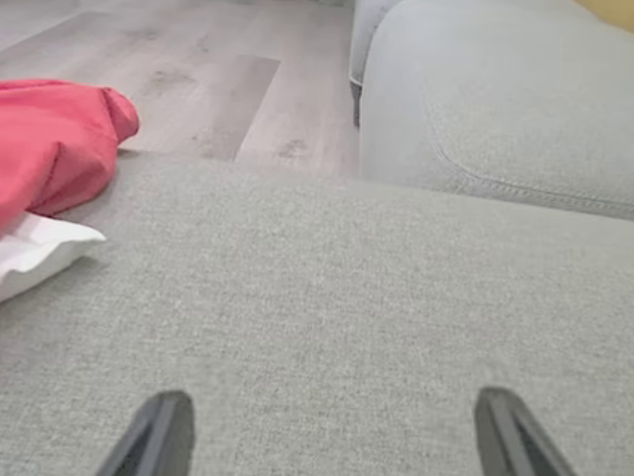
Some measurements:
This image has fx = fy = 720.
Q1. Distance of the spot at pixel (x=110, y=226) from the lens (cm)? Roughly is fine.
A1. 35

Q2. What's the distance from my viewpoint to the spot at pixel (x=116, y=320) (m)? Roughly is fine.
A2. 0.27

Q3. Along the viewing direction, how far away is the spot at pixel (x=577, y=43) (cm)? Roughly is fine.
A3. 117

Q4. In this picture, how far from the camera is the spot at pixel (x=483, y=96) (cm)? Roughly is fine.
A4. 81

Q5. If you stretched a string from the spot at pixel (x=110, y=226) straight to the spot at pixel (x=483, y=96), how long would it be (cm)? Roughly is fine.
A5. 56

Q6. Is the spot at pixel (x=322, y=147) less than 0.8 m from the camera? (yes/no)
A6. No.

